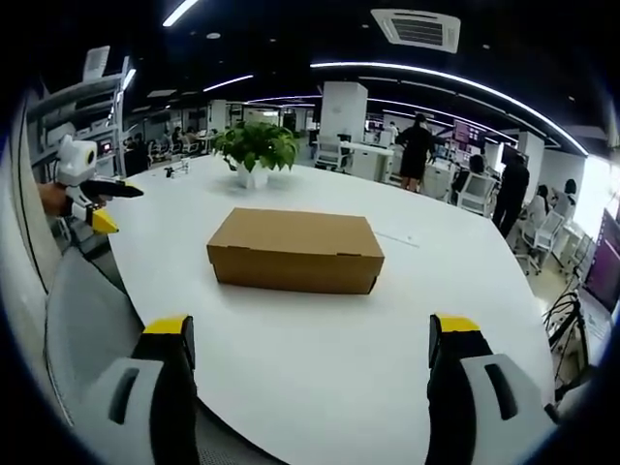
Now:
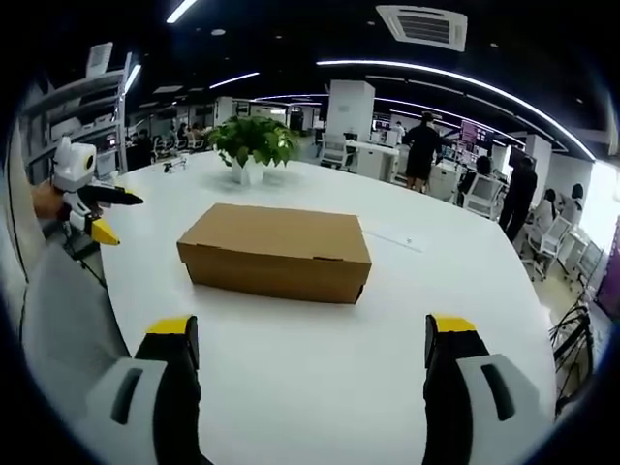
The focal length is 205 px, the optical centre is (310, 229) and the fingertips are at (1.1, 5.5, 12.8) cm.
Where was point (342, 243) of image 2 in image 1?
[356, 241]
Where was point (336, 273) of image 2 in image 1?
[352, 267]
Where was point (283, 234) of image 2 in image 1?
[305, 235]
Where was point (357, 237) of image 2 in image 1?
[369, 236]
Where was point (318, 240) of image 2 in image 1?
[334, 239]
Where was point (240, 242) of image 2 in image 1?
[268, 243]
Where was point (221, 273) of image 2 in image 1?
[246, 272]
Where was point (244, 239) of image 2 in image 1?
[271, 240]
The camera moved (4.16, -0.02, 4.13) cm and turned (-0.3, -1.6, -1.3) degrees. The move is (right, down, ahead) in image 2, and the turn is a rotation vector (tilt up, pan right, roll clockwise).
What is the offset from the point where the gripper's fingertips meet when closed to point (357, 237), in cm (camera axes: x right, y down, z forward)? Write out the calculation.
In image 1: (369, 236)
Lens distortion: small
With the camera's turn undone = (369, 236) rotated by (0.3, 1.6, 1.3) degrees = (375, 236)
Disparity in x = 375 − 357 = 18 px
Pixels from centre = 375 − 310 = 65 px
Depth = (focal length × move right − pixels from centre × move ahead) / disparity = (205 × 4.16 − 65 × 4.13) / 18 = (852.8 − 268.45) / 18 = 584.35 / 18 = 32.5 cm
Right of the camera ≈ 7.7 cm
Down from the camera ≈ 1.4 cm
From the fingertips = (right, down, depth) − fingertips = (7.7, 1.4, 32.5) − (1.1, 5.5, 12.8) = (6.6, -4.1, 19.7) cm
Between the fingers? no
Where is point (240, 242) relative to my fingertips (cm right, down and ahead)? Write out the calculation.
In image 1: (268, 243)
Lens distortion: small
With the camera's turn undone = (268, 243) rotated by (0.3, 1.6, 1.3) degrees = (274, 241)
Disparity in x = 274 − 240 = 34 px
Pixels from centre = 274 − 310 = -36 px
Depth = (focal length × move right − pixels from centre × move ahead) / disparity = (205 × 4.16 − (-36) × 4.13) / 34 = (852.8 − (-148.68)) / 34 = 1001.48 / 34 = 29.5 cm
Right of the camera ≈ -10.5 cm
Down from the camera ≈ 2.0 cm
From the fingertips = (right, down, depth) − fingertips = (-10.5, 2.0, 29.5) − (1.1, 5.5, 12.8) = (-11.6, -3.5, 16.7) cm
Between the fingers? no
